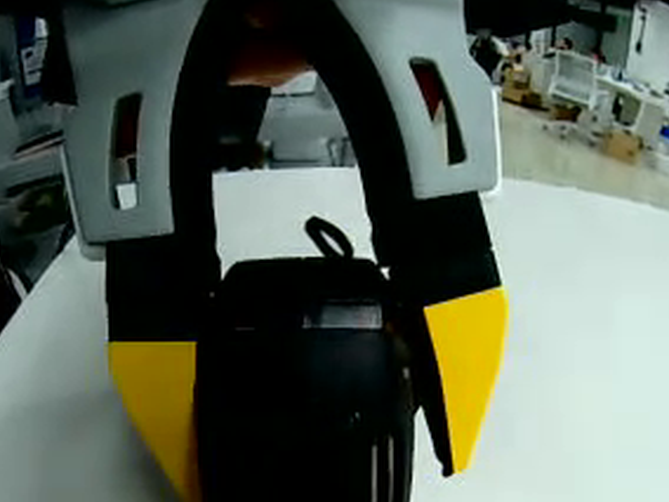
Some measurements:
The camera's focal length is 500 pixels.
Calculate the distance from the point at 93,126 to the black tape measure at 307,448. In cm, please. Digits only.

8.7

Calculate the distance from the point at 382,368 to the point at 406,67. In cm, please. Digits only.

6.6

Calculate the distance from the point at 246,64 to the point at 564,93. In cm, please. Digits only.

431.3

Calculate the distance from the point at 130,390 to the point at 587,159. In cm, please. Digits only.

384.8

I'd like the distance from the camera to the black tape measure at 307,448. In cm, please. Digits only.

8.9

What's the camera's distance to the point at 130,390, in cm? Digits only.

10.3

